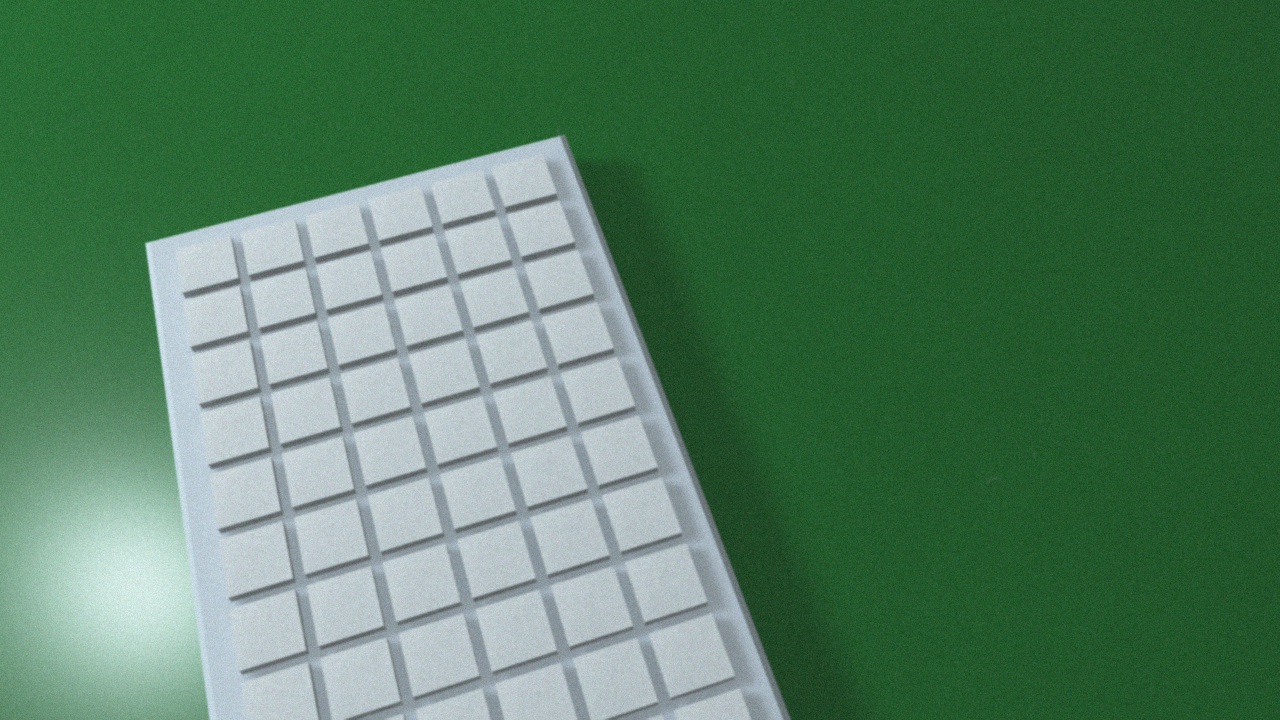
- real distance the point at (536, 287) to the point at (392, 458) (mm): 64
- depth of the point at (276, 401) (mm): 315
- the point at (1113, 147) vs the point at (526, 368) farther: point at (1113, 147)
